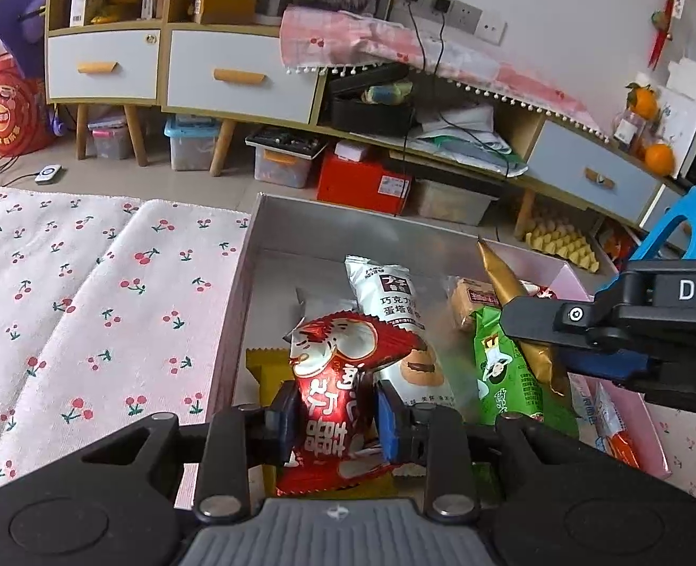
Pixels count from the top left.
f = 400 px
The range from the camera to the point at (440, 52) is 0.782 metres.
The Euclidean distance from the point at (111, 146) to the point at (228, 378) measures 1.074 metres.
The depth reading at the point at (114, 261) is 0.234 metres.
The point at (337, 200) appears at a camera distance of 0.998 metres.
